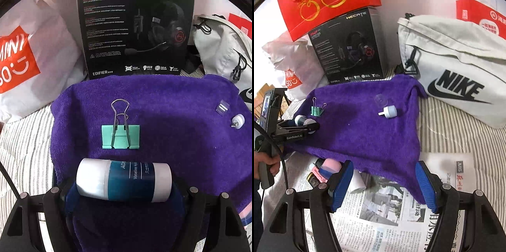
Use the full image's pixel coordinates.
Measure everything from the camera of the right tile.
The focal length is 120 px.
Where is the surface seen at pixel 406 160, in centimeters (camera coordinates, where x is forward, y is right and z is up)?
(14.8, 3.4, -4.5)

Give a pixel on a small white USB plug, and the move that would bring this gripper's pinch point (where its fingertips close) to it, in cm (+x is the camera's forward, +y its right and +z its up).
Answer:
[389,112], offset (10.2, 1.2, 6.9)

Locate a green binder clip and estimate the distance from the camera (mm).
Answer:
(317, 111), 302 mm

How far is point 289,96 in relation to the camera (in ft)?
1.305

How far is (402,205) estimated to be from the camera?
5.66 inches

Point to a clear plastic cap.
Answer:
(381,100)

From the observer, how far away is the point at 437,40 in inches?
6.81

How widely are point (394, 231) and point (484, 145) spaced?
0.223 metres

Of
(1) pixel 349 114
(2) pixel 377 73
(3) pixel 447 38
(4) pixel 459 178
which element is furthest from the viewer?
(2) pixel 377 73

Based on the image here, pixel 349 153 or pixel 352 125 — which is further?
pixel 352 125

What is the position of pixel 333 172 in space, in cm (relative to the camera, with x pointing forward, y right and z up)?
(17.1, -7.6, -7.4)

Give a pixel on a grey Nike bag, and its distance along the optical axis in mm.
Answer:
(465, 72), 157 mm

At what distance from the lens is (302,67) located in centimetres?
29.8

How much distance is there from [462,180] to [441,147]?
71mm

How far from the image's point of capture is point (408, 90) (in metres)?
0.244

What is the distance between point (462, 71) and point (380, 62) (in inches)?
9.09

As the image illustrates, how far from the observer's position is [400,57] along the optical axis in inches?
14.75

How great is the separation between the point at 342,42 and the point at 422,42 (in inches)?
8.83

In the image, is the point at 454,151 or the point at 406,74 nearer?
the point at 454,151

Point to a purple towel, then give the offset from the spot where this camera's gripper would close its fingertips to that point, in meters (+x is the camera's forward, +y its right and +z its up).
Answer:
(366,135), offset (0.103, -0.031, 0.024)

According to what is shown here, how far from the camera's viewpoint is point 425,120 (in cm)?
23.2

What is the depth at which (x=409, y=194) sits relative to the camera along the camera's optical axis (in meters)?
0.152

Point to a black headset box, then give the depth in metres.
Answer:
(351, 50), 0.294 metres
